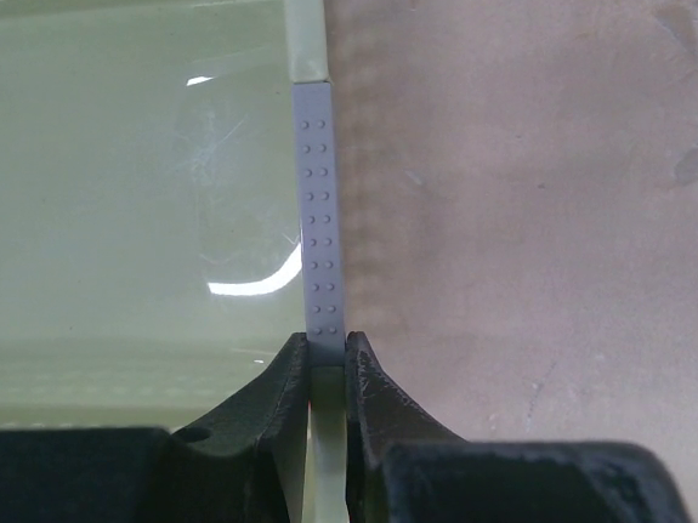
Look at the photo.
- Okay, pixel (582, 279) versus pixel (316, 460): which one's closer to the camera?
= pixel (316, 460)
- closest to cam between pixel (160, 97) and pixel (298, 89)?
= pixel (298, 89)
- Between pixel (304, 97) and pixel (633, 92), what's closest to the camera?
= pixel (304, 97)
